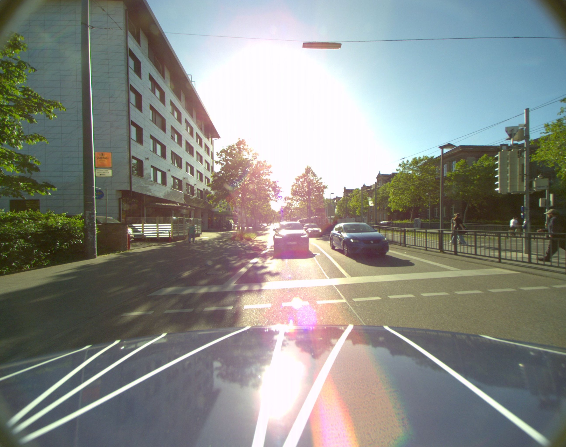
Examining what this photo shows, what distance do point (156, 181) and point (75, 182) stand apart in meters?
6.02

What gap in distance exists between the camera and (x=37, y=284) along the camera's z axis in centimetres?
559

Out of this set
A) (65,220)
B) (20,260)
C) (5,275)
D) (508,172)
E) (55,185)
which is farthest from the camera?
(55,185)

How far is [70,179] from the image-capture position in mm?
15835

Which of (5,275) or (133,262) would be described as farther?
(133,262)

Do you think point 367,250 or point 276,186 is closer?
point 367,250

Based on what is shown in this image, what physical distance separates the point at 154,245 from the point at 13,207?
12.1 meters

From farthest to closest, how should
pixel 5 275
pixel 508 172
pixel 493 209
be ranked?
pixel 493 209 → pixel 508 172 → pixel 5 275

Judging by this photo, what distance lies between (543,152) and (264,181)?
2716cm

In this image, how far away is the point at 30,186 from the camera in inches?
267

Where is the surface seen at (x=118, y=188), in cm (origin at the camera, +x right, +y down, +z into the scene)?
(-1342, -302, 1609)

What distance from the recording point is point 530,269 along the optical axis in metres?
5.38

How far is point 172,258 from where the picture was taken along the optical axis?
383 inches

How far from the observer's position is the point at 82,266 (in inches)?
306

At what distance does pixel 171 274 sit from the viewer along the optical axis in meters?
6.71

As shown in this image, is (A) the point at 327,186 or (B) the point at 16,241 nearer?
(B) the point at 16,241

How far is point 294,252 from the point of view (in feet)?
37.2

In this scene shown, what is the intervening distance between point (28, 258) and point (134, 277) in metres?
4.25

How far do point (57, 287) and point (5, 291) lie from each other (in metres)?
1.02

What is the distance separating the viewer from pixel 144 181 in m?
18.5

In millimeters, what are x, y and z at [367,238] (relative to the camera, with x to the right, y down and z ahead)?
(3618, 563, 8603)

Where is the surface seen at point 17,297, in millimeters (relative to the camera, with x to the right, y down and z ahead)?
(-6257, 1685, 4659)

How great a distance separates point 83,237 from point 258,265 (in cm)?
770
